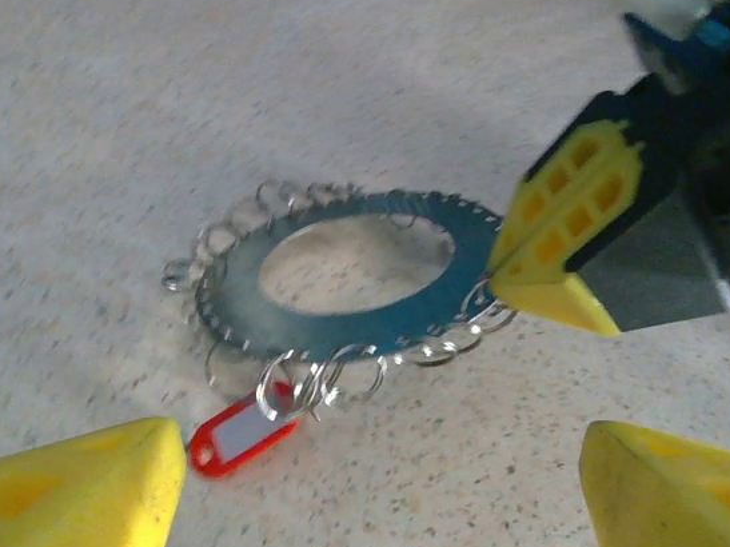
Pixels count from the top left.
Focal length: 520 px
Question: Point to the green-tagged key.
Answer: Not in view

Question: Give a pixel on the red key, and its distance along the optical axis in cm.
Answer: [243, 432], 20.8 cm

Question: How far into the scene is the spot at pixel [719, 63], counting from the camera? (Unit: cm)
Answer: 12.7 cm

